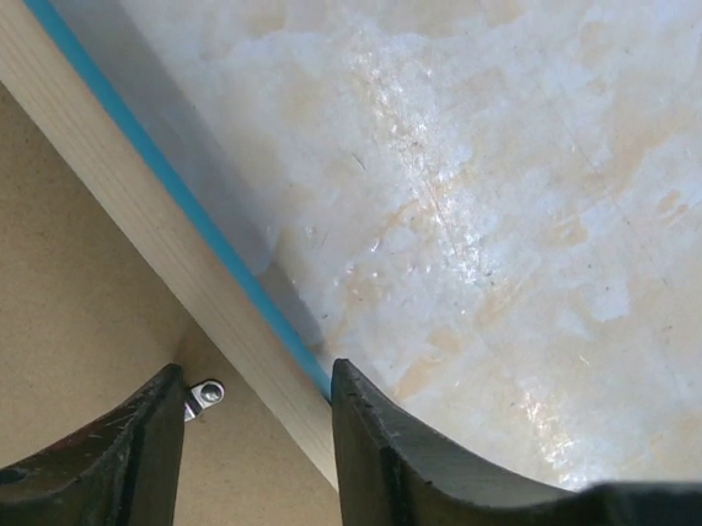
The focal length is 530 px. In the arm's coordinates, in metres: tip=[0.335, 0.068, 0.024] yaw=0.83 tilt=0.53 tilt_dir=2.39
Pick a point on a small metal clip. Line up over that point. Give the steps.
Small metal clip: at (208, 392)
Spot straight below the gripper: (258, 371)
Gap right in the image: about -0.015 m
Gap up in the image: about -0.011 m
Image right, in the arm's axes = (cos(yaw), sin(yaw)) = (cos(0.83), sin(0.83)) = (0.675, 0.738)
Image up, in the arm's axes = (-sin(yaw), cos(yaw)) = (-0.738, 0.675)
Move = gap right * image right + gap up * image up = -0.015 * (0.675, 0.738) + (-0.011) * (-0.738, 0.675) = (-0.002, -0.018) m
Goal = tip + move = (0.335, 0.068) + (-0.002, -0.018) = (0.333, 0.050) m
Length of the move = sqrt((-0.002)^2 + (-0.018)^2) = 0.018 m
Already lined up (within 0.02 m)? 0.018 < 0.02, so yes
